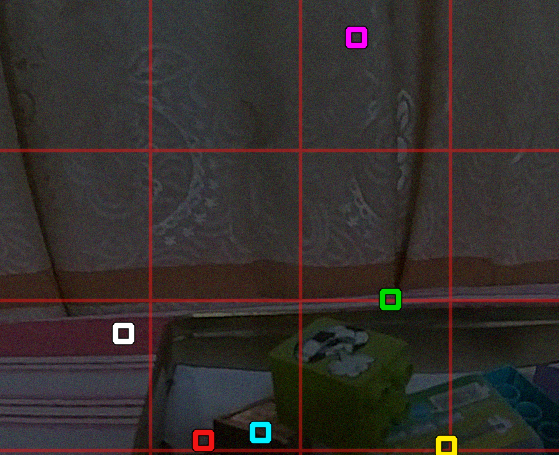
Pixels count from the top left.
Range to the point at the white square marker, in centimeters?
34.3

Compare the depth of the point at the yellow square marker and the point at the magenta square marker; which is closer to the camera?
point at the yellow square marker

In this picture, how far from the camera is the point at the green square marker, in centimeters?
40.6

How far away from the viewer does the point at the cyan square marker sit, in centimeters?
18.7

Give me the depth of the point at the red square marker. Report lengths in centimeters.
22.7

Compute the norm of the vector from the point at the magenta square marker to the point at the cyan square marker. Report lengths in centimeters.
26.8

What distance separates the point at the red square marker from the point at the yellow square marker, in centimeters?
12.1

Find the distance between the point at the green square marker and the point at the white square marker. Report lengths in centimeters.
21.3

